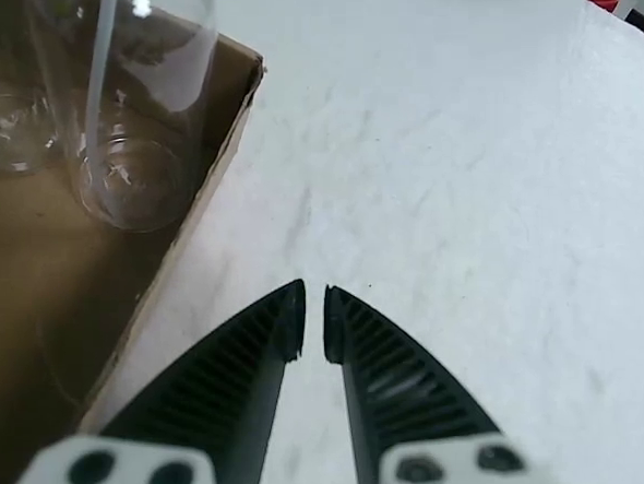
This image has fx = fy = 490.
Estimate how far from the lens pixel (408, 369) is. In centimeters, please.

9.9 cm

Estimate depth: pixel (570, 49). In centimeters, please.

35.2 cm

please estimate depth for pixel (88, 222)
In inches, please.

7.0 in

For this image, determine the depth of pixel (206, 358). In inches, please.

4.1 in

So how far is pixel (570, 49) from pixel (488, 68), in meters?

0.093 m

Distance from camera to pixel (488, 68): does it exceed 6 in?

yes

